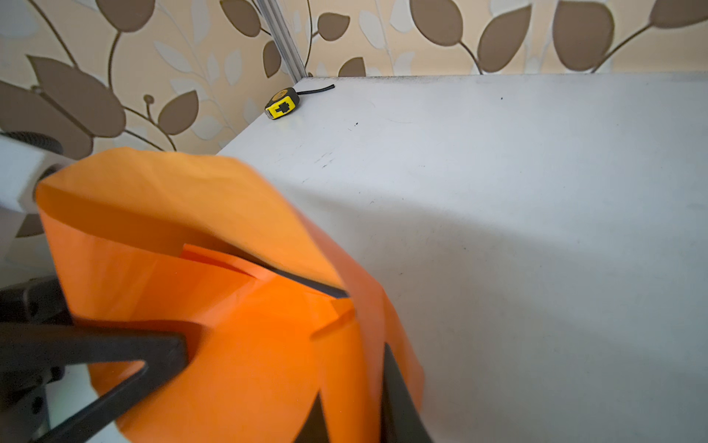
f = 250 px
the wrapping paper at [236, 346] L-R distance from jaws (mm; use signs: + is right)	-67
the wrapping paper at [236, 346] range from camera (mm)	133
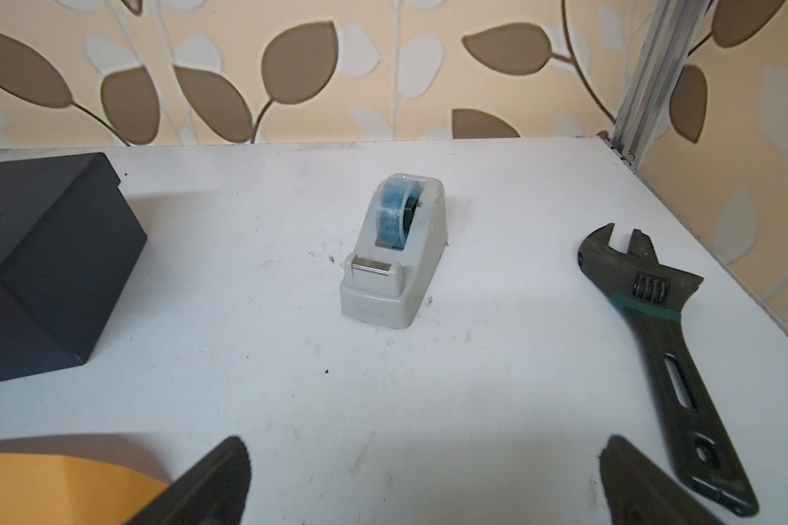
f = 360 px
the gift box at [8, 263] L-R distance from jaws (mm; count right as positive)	-214
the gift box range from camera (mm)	183
